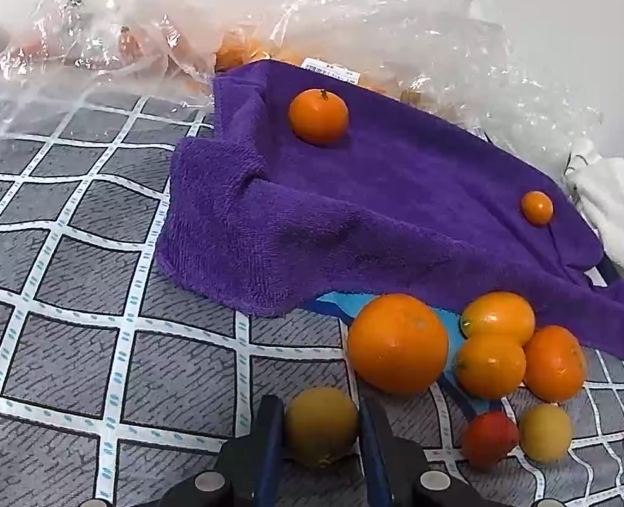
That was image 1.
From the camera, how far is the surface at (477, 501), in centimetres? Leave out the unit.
6.2
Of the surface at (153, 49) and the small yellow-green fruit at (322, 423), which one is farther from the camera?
surface at (153, 49)
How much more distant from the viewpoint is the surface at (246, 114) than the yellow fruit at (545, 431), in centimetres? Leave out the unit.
6.9
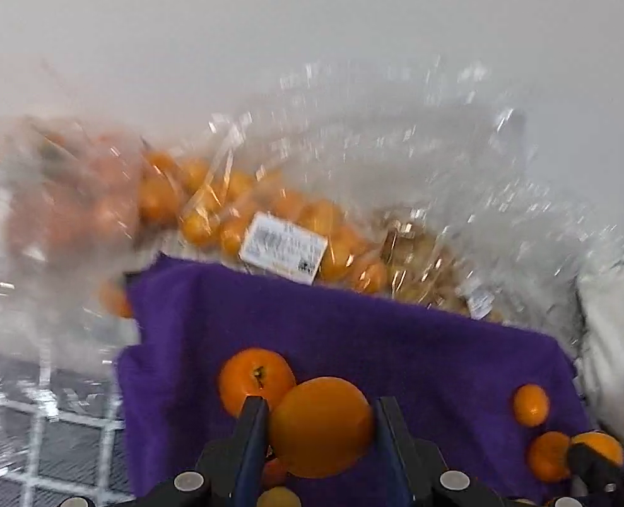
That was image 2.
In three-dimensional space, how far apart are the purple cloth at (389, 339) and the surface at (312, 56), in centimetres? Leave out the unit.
23.2
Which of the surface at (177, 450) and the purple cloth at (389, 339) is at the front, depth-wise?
surface at (177, 450)
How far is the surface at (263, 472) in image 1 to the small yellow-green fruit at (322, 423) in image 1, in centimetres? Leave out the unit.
3.1
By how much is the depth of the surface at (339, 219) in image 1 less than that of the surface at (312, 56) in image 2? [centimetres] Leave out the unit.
14.0
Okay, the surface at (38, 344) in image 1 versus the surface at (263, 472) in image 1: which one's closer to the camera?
surface at (263, 472) in image 1
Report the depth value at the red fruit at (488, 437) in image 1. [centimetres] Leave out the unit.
12.3
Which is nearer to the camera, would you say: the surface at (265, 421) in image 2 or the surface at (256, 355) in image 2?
surface at (265, 421) in image 2
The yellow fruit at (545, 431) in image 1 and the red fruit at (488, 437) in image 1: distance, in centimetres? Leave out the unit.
3.7
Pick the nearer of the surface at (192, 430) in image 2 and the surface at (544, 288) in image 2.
surface at (192, 430) in image 2
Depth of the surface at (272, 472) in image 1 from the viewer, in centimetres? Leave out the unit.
8.3
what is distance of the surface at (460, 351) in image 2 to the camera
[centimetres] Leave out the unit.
28.4
